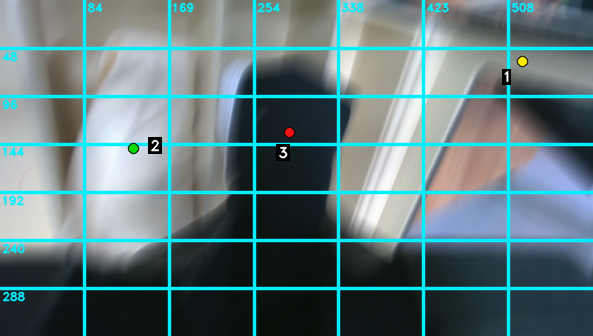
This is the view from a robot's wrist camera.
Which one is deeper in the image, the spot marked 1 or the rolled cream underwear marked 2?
It would be the spot marked 1.
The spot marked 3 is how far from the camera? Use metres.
Approximately 0.118 m.
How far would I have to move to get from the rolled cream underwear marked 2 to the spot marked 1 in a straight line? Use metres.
I get 0.192 m.
